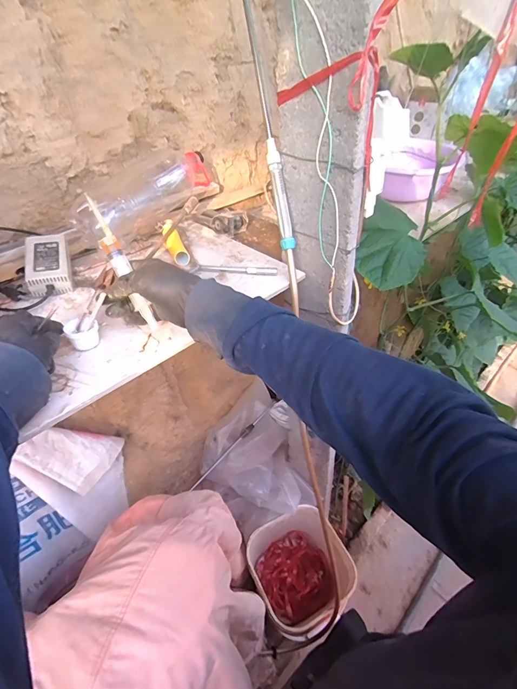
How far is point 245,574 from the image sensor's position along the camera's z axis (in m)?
0.902

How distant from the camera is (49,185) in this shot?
63.0 cm

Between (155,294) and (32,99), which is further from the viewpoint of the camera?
(32,99)

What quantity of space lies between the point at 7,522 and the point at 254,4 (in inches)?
46.87

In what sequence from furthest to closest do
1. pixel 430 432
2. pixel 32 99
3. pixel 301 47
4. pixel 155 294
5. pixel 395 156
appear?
pixel 395 156
pixel 32 99
pixel 301 47
pixel 155 294
pixel 430 432

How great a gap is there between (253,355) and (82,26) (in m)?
0.718

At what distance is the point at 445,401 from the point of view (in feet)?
0.981

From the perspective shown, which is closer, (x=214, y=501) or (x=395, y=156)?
(x=214, y=501)

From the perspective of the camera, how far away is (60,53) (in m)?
0.617

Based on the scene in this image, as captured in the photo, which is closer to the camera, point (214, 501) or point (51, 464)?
point (51, 464)

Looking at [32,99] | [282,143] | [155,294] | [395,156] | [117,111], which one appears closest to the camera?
[155,294]

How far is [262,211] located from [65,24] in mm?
507

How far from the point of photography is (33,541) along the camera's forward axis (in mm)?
719

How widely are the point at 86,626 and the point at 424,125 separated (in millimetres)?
1620

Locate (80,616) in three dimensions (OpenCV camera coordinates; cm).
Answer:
(-24.7, 37.8, 48.1)

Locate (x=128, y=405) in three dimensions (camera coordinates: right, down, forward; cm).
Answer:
(-30.2, 14.1, 80.3)

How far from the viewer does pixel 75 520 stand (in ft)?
2.370

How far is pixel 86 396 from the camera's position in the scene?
39.3 cm

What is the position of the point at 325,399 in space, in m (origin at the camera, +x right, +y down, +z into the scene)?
(0.067, 0.055, 0.346)

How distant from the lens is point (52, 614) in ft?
1.603

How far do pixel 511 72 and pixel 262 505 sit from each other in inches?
72.30

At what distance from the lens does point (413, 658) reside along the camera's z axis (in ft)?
0.988

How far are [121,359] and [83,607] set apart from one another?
364mm
